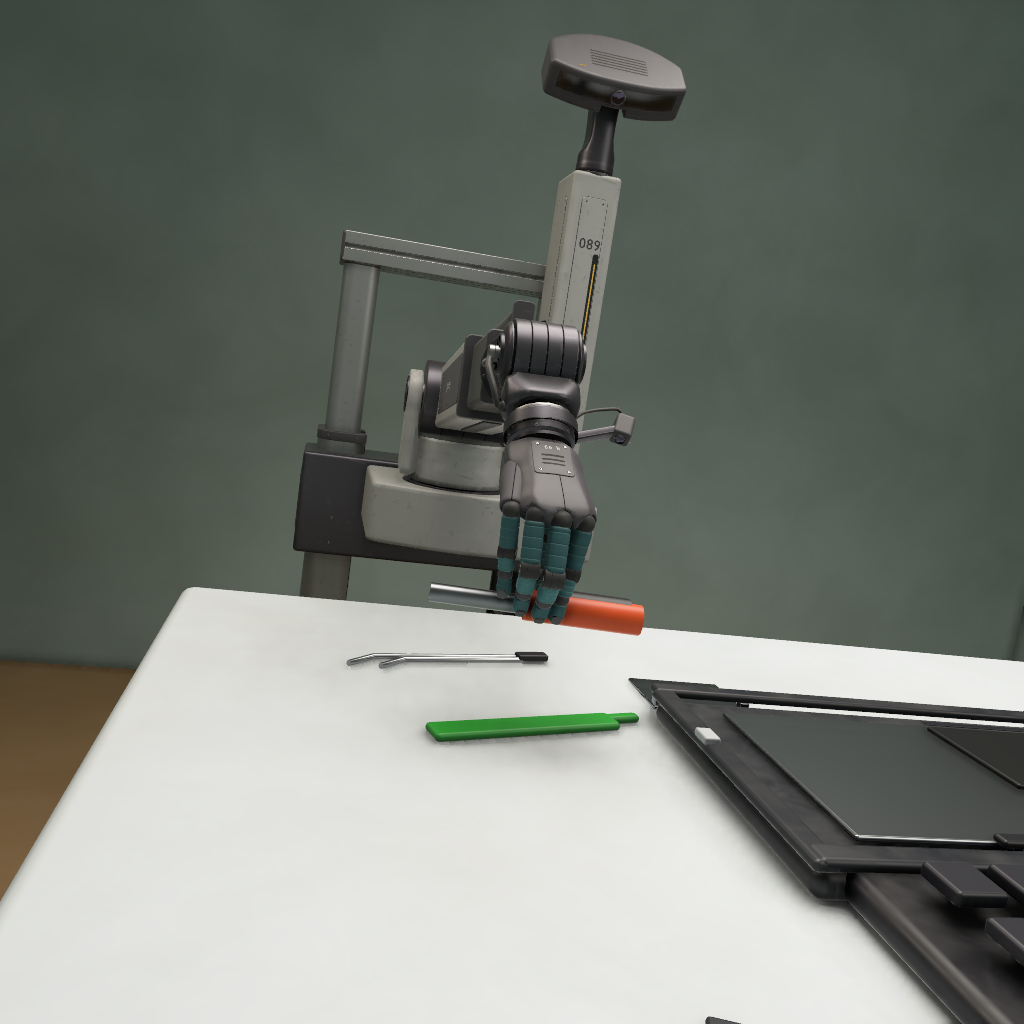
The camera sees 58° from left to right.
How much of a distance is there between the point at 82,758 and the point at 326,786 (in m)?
1.858

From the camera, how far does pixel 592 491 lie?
118.12 inches

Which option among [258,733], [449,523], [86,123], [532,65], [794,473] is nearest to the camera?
[258,733]

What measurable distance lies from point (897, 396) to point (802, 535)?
576 millimetres

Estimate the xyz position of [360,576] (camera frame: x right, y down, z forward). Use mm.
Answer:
(-479, 204, 2900)

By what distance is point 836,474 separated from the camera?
10.370 feet

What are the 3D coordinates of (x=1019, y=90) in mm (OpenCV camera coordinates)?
(1685, -1399, 3044)

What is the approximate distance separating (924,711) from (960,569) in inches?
105.89

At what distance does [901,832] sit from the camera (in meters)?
0.638

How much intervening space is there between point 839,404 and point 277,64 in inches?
81.11

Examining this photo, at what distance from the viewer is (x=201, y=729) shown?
696 millimetres

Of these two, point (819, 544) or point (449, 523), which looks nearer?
point (449, 523)

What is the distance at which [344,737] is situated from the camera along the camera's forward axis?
720 millimetres

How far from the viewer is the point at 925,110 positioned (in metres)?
2.992

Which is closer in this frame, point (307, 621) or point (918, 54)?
point (307, 621)

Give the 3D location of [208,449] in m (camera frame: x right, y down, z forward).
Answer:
(-0.908, -0.187, 2.743)

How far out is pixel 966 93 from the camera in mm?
3009

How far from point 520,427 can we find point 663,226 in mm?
2315

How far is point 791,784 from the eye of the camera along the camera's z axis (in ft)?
2.321

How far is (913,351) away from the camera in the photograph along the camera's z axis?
313.6 centimetres

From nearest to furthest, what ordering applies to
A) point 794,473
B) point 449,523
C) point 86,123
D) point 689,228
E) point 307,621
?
point 307,621 → point 449,523 → point 86,123 → point 689,228 → point 794,473

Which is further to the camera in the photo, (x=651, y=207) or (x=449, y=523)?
(x=651, y=207)

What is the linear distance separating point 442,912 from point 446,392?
81.3 cm
